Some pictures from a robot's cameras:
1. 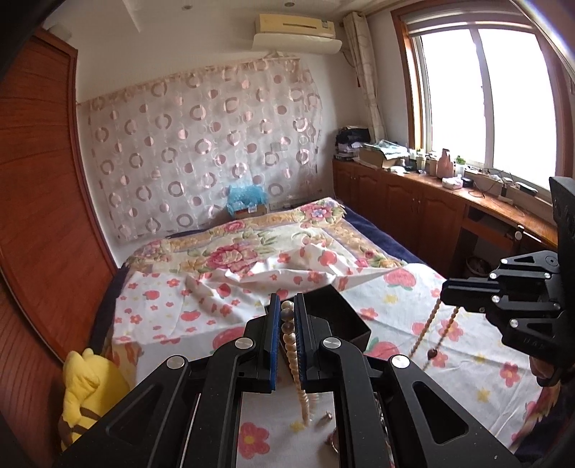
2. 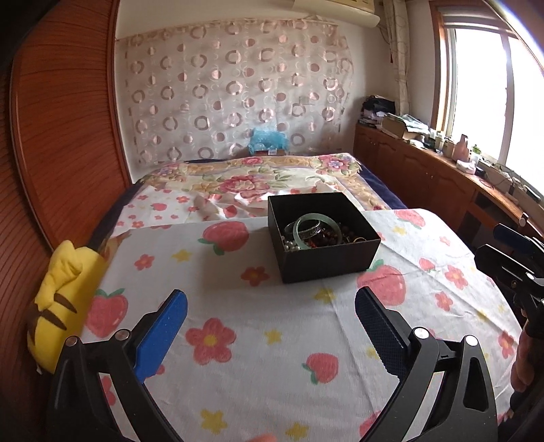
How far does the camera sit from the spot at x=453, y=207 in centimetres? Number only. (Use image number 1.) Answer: 107.7
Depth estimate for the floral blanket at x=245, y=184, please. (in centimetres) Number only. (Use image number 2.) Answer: 111.0
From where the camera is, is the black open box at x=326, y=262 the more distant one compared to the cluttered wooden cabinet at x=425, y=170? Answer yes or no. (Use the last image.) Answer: No
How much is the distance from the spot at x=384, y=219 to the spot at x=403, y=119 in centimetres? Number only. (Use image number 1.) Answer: 97.8
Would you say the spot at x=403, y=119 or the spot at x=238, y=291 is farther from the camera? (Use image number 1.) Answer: spot at x=403, y=119
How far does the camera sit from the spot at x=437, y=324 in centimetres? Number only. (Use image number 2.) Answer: 18.6
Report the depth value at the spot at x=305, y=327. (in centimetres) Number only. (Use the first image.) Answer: 8.9
